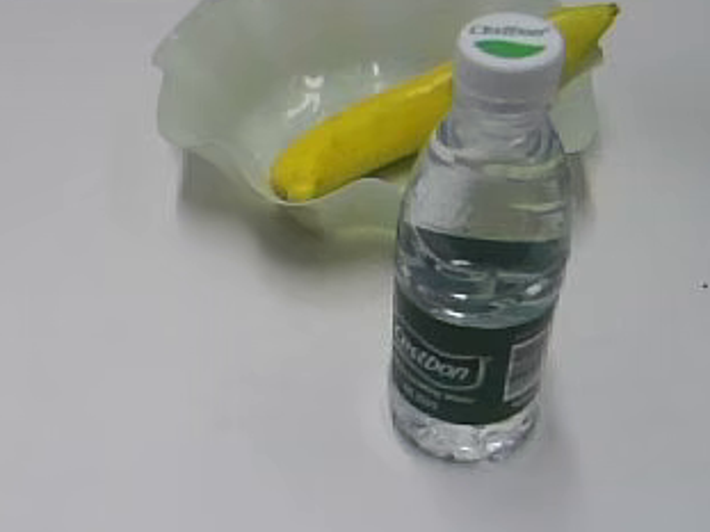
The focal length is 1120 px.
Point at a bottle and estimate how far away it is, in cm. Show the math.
Location: (487, 204)
Edge pixels: (397, 230), (566, 243)
Apparent size = √((566 − 397)² + (243 − 230)²) = 169 px
Real size ≈ 5.4 cm
Depth = focal length × real size ÷ apparent size = 1120 × 5.4 ÷ 169 = 35.8 cm
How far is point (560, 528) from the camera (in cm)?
41.4
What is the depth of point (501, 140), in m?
0.340
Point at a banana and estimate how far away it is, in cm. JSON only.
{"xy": [391, 124], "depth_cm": 53.8}
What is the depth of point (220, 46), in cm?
58.5
